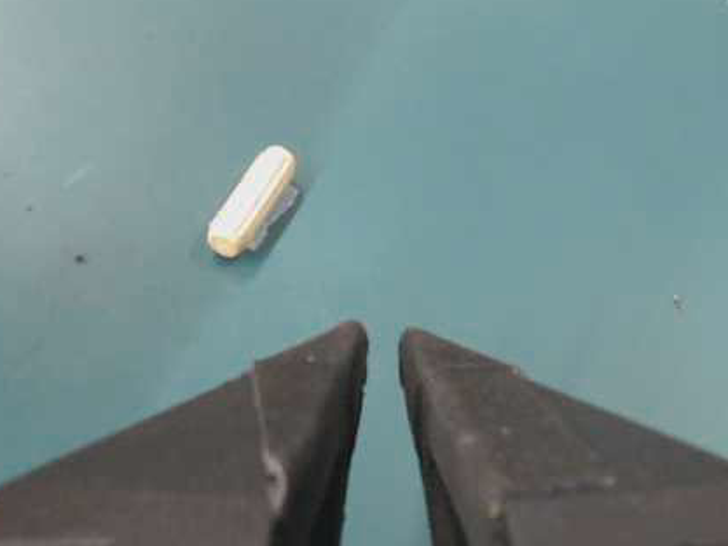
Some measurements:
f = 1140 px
the rod @ (254, 203) camera depth ... 21 cm
camera-to-surface at (638, 532) distance ... 8 cm
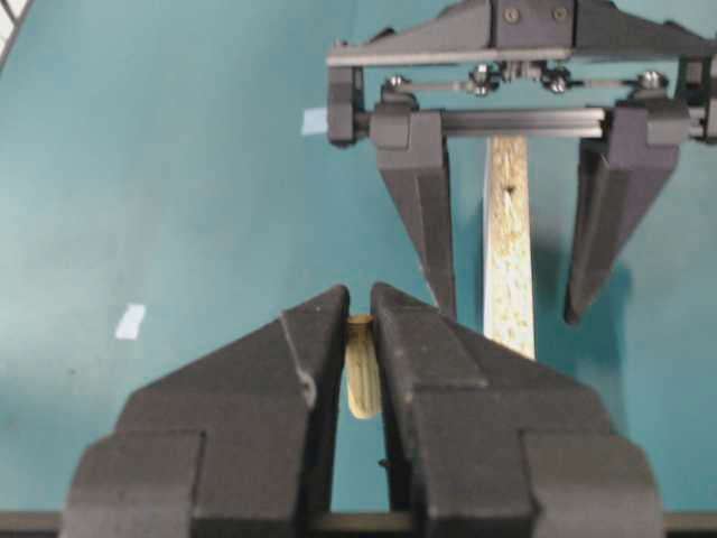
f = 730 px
the surface at (24, 286) camera depth ... 37 cm
camera-to-teal table cloth @ (169, 168) distance ... 40 cm
